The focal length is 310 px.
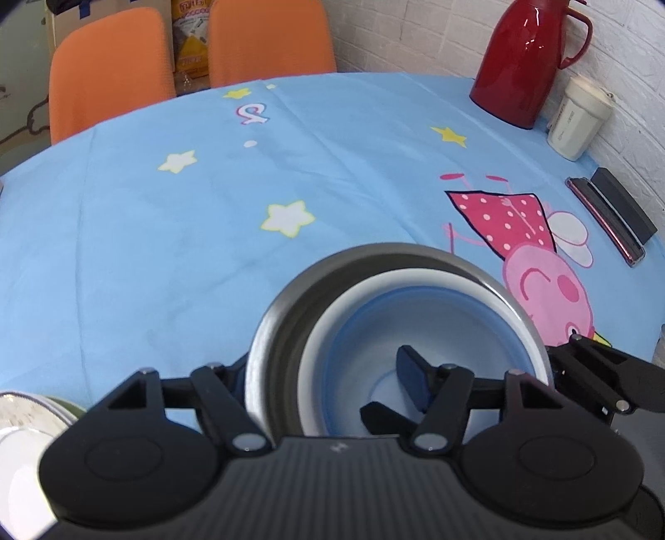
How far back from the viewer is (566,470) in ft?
0.137

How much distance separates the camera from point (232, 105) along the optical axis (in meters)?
0.318

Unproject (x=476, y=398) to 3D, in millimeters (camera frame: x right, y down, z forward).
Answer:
(44, 40, 89)

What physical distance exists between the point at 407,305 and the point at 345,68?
3.612ft

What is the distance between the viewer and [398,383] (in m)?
0.148

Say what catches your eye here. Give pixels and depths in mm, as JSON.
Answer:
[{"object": "blue bowl", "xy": [437, 328], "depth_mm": 147}, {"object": "blue tablecloth", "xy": [166, 250], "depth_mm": 189}, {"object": "steel bowl", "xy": [274, 341], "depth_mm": 112}, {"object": "white bowl", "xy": [316, 345], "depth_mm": 114}, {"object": "red thermos", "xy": [524, 61], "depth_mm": 343}, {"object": "cream cup", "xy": [579, 119], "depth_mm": 336}]

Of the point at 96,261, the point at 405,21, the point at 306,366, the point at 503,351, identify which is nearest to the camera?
the point at 306,366

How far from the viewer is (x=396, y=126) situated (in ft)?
1.085

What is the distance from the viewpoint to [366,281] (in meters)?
0.131

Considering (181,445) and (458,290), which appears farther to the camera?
(458,290)

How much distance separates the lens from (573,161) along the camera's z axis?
0.405 meters

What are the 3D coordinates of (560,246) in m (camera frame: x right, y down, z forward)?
(0.221, -0.031, 0.256)

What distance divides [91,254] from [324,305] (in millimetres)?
190

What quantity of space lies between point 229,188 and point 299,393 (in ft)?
0.608

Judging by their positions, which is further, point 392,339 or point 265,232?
point 265,232

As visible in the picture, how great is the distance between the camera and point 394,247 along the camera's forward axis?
146mm

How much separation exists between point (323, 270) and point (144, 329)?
4.58 inches

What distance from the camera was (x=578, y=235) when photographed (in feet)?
0.895
